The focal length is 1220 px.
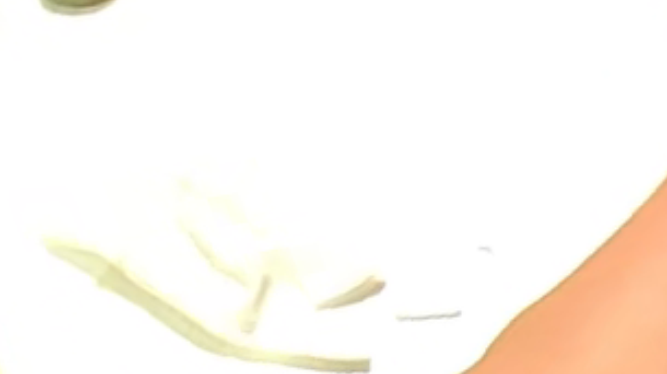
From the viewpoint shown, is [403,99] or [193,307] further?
[403,99]

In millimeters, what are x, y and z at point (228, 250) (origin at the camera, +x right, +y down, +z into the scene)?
(-34, 21, 399)

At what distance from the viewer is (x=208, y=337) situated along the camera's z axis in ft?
1.240

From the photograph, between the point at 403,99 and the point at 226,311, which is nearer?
the point at 226,311

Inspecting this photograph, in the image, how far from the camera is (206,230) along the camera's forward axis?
1.332 ft

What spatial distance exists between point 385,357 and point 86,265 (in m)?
0.104

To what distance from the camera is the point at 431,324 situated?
38.7cm

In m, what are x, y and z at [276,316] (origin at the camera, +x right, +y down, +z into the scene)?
(-0.018, 0.041, 0.382)

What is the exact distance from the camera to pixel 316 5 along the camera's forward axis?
1.786ft

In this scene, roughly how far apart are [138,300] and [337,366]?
67mm

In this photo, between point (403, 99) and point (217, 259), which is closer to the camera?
point (217, 259)

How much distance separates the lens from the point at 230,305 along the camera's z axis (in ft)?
1.266

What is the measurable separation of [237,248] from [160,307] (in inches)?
1.27

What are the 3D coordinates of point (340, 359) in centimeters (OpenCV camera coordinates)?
(0.2, 5.3, 37.5)

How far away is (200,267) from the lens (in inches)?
15.66

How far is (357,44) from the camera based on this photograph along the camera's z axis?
54.8 cm

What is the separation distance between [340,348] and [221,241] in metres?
0.056

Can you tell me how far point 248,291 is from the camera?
1.271 ft

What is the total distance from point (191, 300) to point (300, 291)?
0.113 feet

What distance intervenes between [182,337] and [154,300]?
16 millimetres

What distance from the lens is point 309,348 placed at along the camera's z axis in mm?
377
